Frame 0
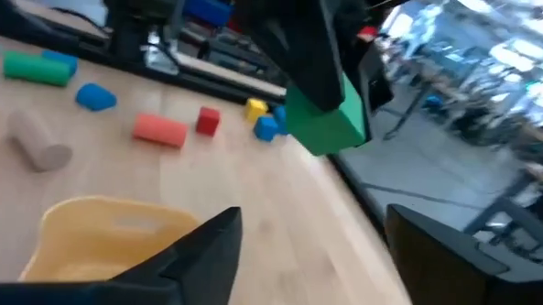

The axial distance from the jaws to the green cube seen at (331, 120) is 4.5 cm.
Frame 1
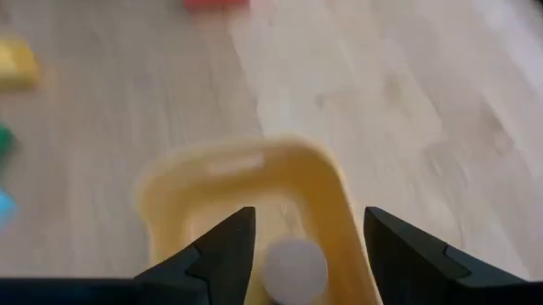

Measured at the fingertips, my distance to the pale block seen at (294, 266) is 3.4 cm.
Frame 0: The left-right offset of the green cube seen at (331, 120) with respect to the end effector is 1.3 cm to the right.
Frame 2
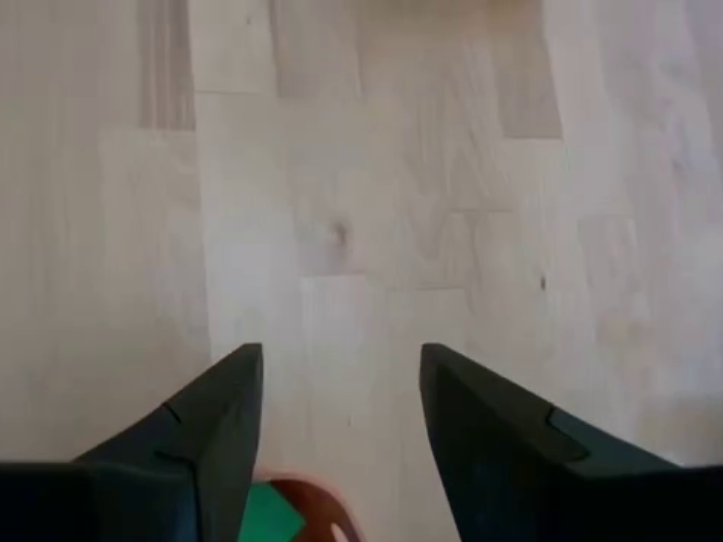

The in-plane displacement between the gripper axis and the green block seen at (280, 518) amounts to 1.8 cm to the left and 12.2 cm down.
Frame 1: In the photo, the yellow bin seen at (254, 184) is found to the left of the gripper.
